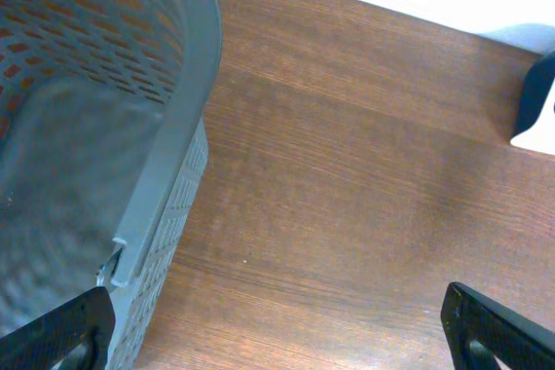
Compared with the jaws, the grey basket at pixel column 173, row 154 is off to the left.
Ignoring sideways offset, the grey basket at pixel column 173, row 154 is ahead of the fingertips along the gripper's axis by 7.7 cm.
